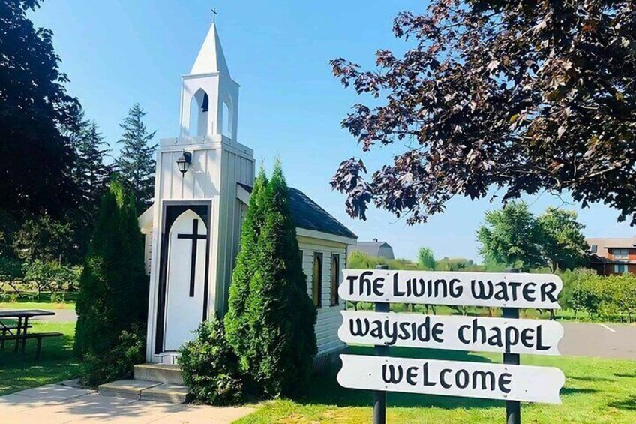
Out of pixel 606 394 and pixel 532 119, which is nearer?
pixel 532 119

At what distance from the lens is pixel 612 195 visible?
5.67 meters

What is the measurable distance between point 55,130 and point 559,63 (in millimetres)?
12685

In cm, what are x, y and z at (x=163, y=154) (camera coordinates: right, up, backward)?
(-278, 103, -877)

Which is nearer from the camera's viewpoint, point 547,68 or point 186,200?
point 547,68

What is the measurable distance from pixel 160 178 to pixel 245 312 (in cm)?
300

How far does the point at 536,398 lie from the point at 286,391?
4.33m

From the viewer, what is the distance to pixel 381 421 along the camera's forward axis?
443 cm

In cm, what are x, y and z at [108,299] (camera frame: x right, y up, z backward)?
(-386, -160, -895)

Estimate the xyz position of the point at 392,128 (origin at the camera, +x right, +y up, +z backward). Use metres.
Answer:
(0.96, 1.07, -6.27)

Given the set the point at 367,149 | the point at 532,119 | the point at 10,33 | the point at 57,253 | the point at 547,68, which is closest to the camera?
the point at 547,68

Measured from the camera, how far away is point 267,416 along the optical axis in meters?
6.57

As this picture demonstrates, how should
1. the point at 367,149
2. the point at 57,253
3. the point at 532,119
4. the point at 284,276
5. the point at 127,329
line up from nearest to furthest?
the point at 532,119, the point at 367,149, the point at 284,276, the point at 127,329, the point at 57,253

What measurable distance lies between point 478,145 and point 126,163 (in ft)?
155

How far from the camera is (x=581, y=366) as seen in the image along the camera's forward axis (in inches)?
465

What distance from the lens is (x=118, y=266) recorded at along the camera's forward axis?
30.1 ft

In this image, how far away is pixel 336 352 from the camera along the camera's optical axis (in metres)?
11.0

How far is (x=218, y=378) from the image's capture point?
288 inches

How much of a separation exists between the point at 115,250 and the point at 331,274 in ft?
15.3

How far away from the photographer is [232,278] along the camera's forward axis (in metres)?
8.01

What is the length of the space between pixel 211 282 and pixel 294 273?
147 centimetres

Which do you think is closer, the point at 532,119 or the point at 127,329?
the point at 532,119

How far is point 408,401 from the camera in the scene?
7.66 m
